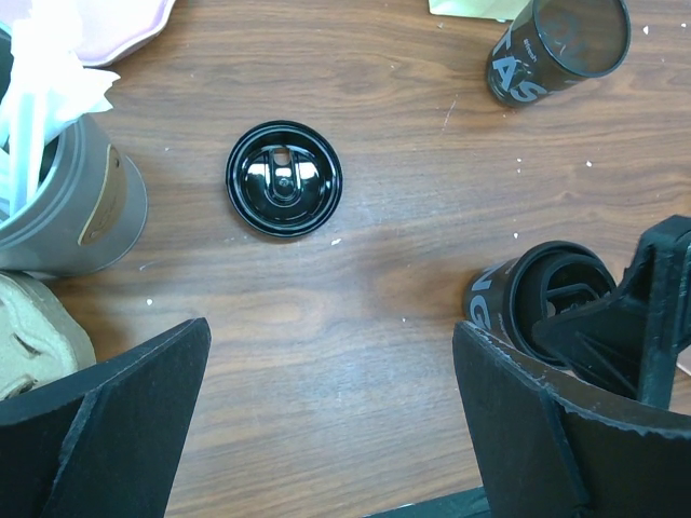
What lateral offset separates the lid at x=284, y=178 from the gripper's fingertips?
A: 4.5 centimetres to the left
B: 4.5 centimetres to the right
A
Is the gripper going to be short of the lid at x=284, y=178 even after moving 9.3 centimetres in the direction it points?
A: Yes
B: No
A
my fingertips and the cup at x=531, y=64: how far apart?
A: 46.1 centimetres
B: 29.7 centimetres
C: 19.1 centimetres
B
Tell me the along-axis distance from the gripper's tips to the pink dotted plate at x=119, y=27.
A: 12.3 centimetres
B: 26.1 centimetres
C: 5.8 centimetres
D: 2.7 centimetres
B
